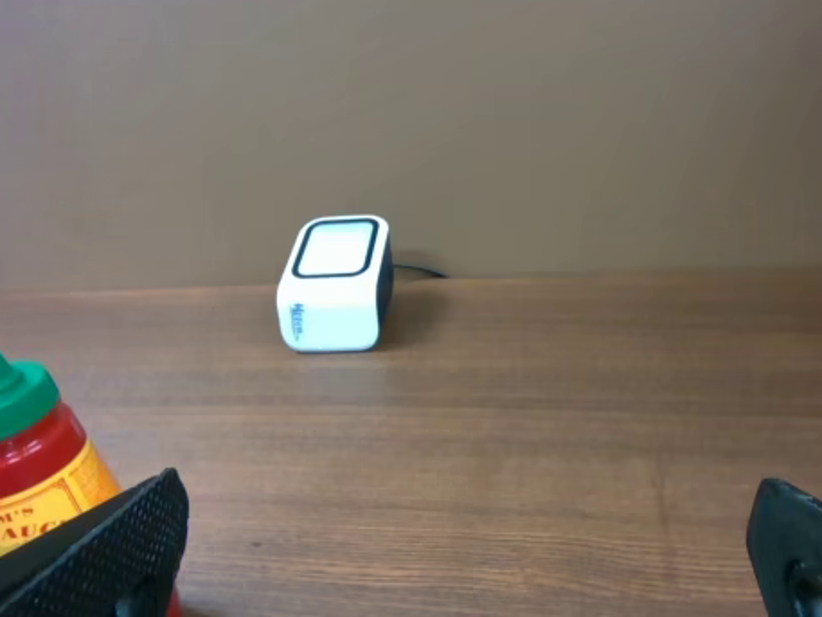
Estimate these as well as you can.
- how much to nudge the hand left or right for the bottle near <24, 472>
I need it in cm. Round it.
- Best guess: 16 cm left.
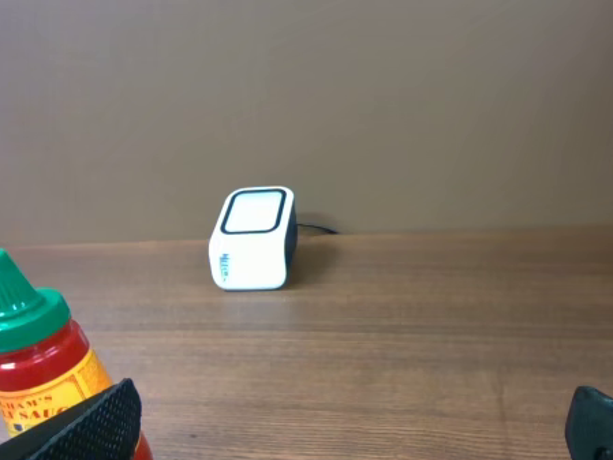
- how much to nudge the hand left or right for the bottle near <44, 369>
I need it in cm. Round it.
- Best guess: 15 cm left.
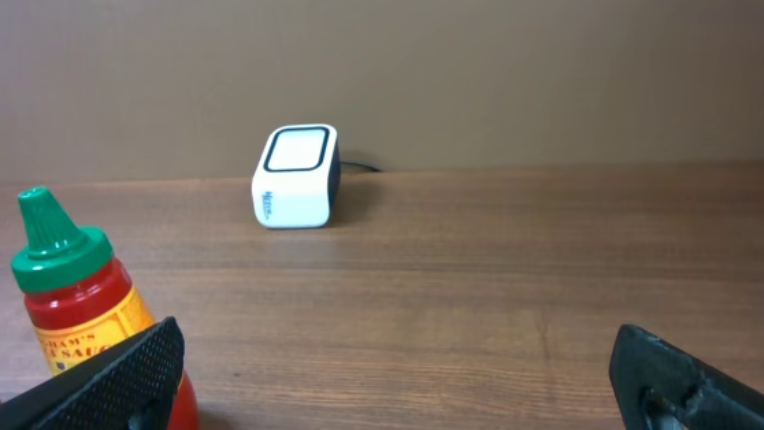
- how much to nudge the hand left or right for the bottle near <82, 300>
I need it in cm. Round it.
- Best guess: 15 cm left.
